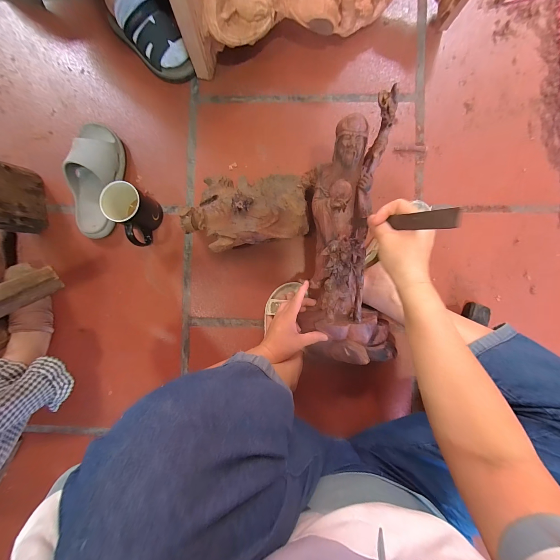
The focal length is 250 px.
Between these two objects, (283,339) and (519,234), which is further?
(519,234)

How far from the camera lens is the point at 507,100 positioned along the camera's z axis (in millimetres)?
549

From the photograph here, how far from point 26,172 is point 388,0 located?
84.3 cm

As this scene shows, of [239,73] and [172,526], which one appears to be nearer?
[172,526]

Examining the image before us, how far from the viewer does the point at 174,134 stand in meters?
0.648

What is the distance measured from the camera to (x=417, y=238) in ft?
0.999

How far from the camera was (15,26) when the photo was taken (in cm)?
59.5

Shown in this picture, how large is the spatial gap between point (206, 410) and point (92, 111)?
0.750m

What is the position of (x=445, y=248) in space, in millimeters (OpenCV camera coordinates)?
(360, -69, 554)

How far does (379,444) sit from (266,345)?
0.239 meters

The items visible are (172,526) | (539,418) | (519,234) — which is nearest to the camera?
(172,526)

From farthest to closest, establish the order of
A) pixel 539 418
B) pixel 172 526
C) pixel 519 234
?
pixel 519 234, pixel 539 418, pixel 172 526

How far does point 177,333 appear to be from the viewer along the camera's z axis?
59.0 centimetres

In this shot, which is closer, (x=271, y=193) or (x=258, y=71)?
(x=271, y=193)

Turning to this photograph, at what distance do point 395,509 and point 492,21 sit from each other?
900 mm

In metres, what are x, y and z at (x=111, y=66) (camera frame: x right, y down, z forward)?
(-0.398, -0.504, 0.601)

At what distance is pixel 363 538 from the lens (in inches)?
7.80

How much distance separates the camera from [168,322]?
58.7cm

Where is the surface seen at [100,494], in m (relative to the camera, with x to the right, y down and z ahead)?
(-0.090, 0.108, 0.128)

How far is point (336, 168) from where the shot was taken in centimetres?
39.8

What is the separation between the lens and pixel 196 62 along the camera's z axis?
1.745 feet

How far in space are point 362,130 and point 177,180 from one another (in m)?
0.478

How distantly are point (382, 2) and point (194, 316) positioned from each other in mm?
760
